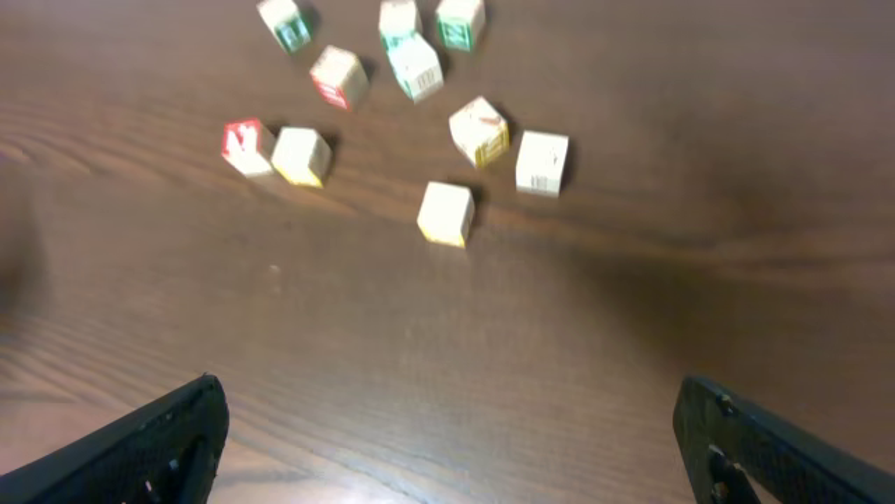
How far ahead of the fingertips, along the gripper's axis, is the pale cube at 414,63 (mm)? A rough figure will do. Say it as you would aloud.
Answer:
Three hundred one millimetres.
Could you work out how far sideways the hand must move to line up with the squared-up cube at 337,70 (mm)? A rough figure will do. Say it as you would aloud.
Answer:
Eighty-five millimetres left.
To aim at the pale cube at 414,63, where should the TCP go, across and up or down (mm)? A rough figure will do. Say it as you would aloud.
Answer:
Twenty-four millimetres left, fifty-seven millimetres up.
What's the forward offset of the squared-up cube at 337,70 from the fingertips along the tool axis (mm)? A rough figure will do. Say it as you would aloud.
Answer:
Three hundred nine millimetres.
